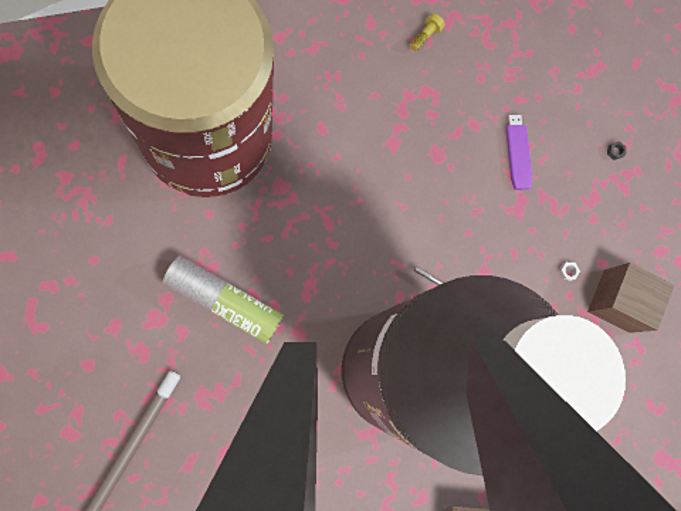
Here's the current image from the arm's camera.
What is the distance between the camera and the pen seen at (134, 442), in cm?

Maybe 33.0 cm.

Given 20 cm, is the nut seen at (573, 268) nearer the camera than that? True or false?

false

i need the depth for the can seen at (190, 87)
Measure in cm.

Around 25.8 cm.

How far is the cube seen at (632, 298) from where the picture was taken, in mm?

About 352 mm from the camera.

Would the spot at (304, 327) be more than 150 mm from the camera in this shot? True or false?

true

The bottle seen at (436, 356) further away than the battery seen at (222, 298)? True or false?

false

